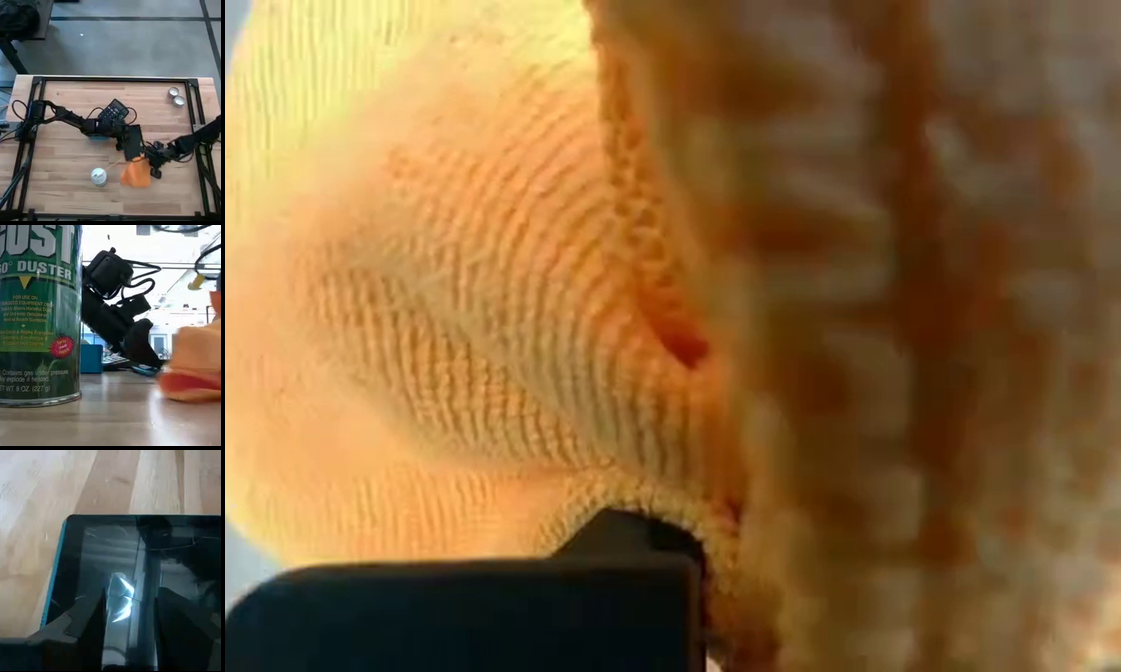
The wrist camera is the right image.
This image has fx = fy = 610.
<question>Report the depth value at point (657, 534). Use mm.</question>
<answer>64</answer>
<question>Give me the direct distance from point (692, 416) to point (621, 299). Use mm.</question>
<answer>18</answer>
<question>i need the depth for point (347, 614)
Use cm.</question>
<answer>3.6</answer>
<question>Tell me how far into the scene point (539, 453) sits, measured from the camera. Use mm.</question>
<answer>83</answer>
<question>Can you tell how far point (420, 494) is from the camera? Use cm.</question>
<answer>9.3</answer>
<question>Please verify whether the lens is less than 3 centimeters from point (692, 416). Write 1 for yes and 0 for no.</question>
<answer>0</answer>
